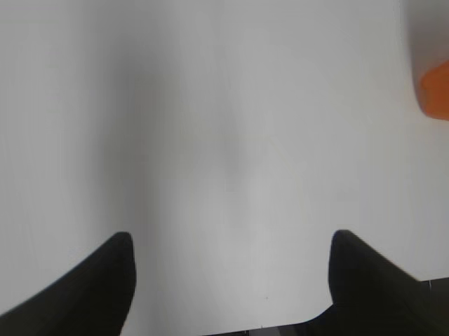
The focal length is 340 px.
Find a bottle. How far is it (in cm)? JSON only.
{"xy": [435, 92], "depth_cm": 30.1}
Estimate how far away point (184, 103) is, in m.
0.32
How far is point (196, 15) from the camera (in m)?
0.31
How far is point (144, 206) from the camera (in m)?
0.32
